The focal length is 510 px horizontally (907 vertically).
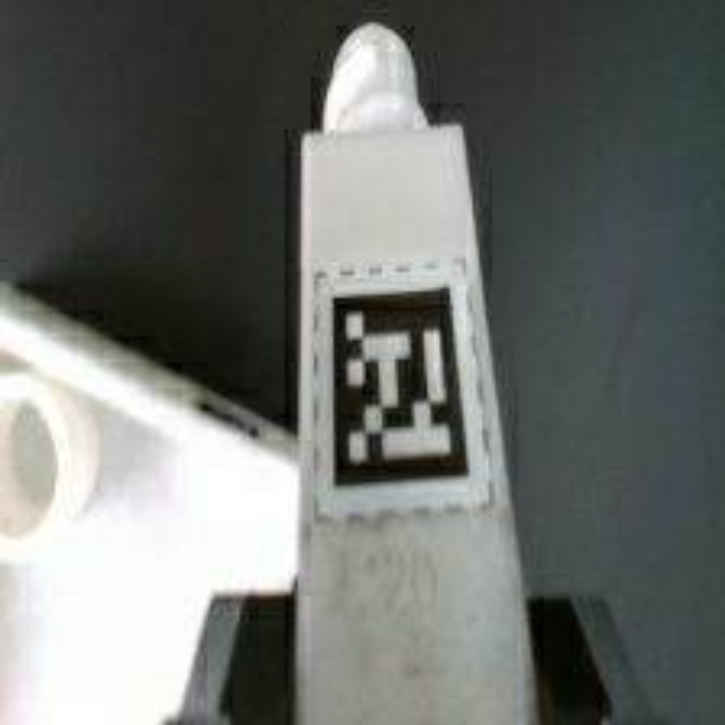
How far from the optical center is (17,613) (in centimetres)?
18.0

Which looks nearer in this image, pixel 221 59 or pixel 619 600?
pixel 221 59

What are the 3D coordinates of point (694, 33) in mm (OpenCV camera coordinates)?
(131, -73, 206)

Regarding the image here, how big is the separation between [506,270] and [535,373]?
0.085 feet

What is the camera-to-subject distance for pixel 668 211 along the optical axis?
0.677 ft

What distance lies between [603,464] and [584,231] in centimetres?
5.3

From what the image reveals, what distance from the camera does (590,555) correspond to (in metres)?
0.207

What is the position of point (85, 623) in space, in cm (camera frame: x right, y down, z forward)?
(-10.0, 5.3, 18.3)

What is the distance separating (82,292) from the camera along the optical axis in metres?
0.180

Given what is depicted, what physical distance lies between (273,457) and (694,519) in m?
0.174

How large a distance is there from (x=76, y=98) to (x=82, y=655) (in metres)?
0.110

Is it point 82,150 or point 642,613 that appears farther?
point 642,613

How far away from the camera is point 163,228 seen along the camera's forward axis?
18.3cm

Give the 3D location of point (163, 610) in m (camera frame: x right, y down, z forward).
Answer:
(-0.074, 0.052, 0.186)

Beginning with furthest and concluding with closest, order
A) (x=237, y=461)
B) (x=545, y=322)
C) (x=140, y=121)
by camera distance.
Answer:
(x=545, y=322), (x=140, y=121), (x=237, y=461)

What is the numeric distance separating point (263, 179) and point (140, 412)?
63 mm

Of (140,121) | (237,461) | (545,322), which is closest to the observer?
(237,461)

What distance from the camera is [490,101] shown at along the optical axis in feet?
0.643

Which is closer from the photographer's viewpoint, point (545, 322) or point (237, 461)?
point (237, 461)

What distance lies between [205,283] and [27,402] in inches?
2.54

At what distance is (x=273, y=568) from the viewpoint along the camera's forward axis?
0.622ft

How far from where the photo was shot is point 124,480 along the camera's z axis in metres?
0.182

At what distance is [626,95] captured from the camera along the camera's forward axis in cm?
20.3
